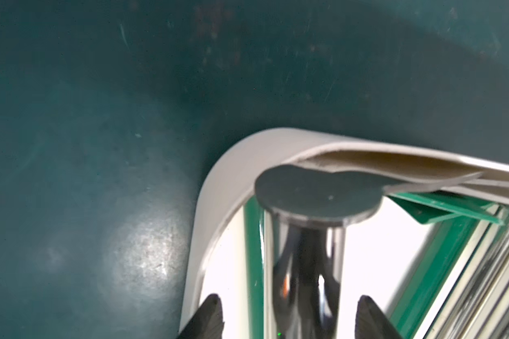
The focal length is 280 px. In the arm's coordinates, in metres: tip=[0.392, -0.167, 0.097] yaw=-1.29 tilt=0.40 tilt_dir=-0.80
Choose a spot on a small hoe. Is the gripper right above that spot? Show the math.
Small hoe: at (304, 251)
Going straight down, the gripper lands at: (289, 313)
Gap right in the image ≈ 0.002 m
Gap up in the image ≈ 0.028 m
Image right, in the arm's axes = (cos(yaw), sin(yaw)) = (cos(-1.29), sin(-1.29)) = (0.277, -0.961)
Image up, in the arm's axes = (-sin(yaw), cos(yaw)) = (0.961, 0.277)
Move = gap right * image right + gap up * image up = 0.002 * (0.277, -0.961) + 0.028 * (0.961, 0.277) = (0.027, 0.006) m
New position = tip + move = (0.392, -0.167) + (0.027, 0.006) = (0.419, -0.161) m
Distance to move = sqrt(0.027^2 + 0.006^2) = 0.028 m
Lined up (within 0.02 m)? 0.028 >= 0.02, so no
